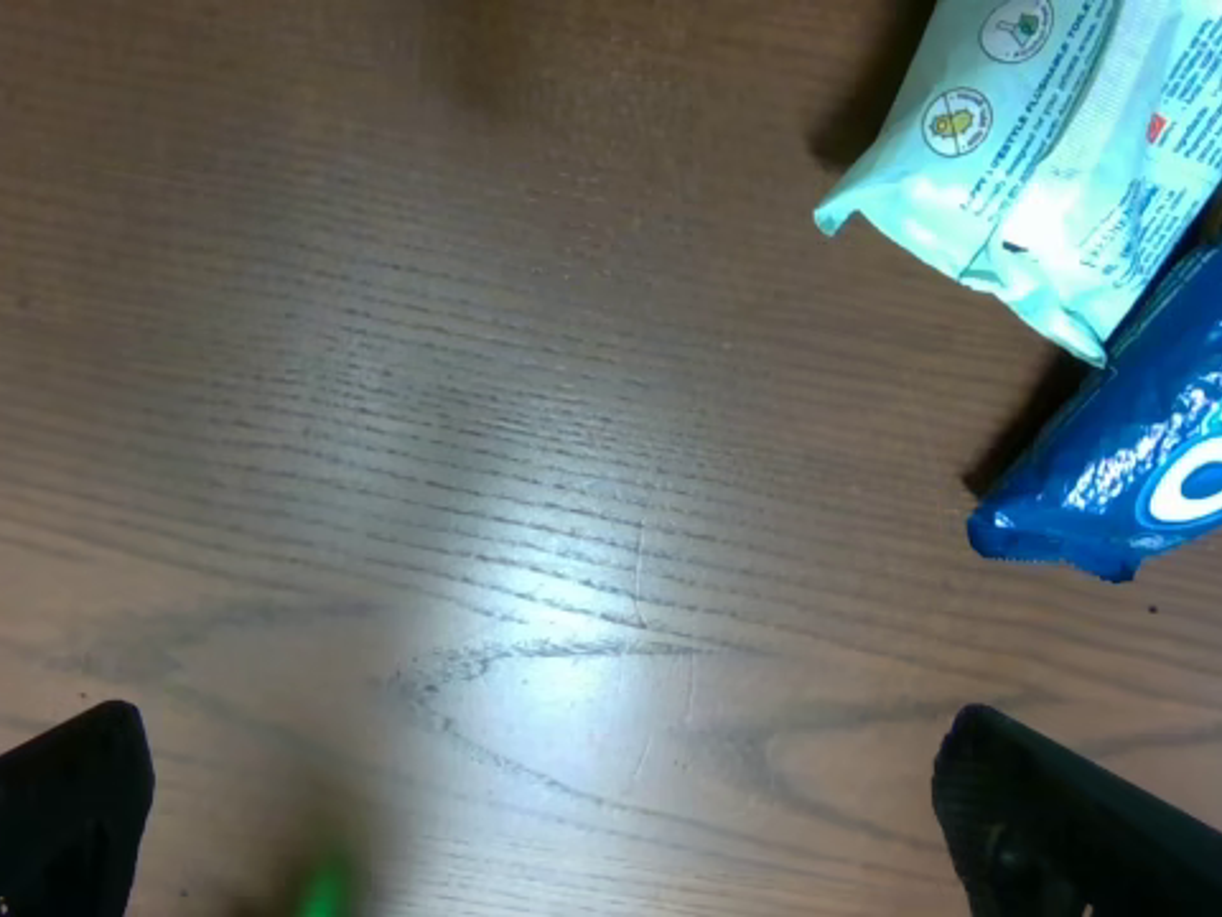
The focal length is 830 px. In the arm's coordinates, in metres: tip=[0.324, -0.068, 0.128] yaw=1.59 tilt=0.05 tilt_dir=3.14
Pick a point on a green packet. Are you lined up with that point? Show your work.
Green packet: pixel (1080, 105)
Going straight down, the gripper lands at: (531, 375)
Gap right in the picture ≈ 0.108 m
Gap up in the picture ≈ 0.070 m
Picture right, in the arm's axes = (cos(yaw), sin(yaw)) = (cos(1.59), sin(1.59)) = (-0.019, 1.000)
Picture up, in the arm's axes = (-sin(yaw), cos(yaw)) = (-1.000, -0.019)
Move = gap right * picture right + gap up * picture up = 0.108 * (-0.019, 1.000) + 0.070 * (-1.000, -0.019) = (-0.072, 0.107) m
New position = tip + move = (0.324, -0.068) + (-0.072, 0.107) = (0.252, 0.039) m
Distance to move = sqrt((-0.072)^2 + 0.107^2) = 0.129 m
Lined up (within 0.02 m)? 0.129 >= 0.02, so no
